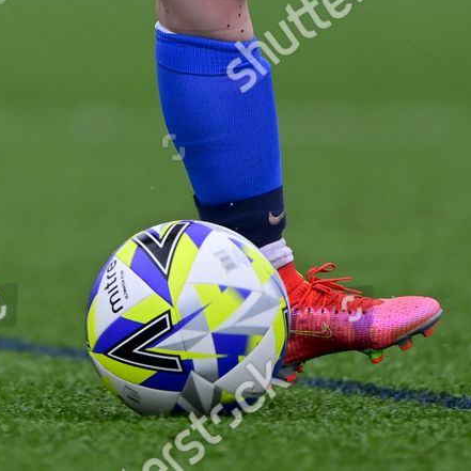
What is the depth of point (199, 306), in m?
7.047
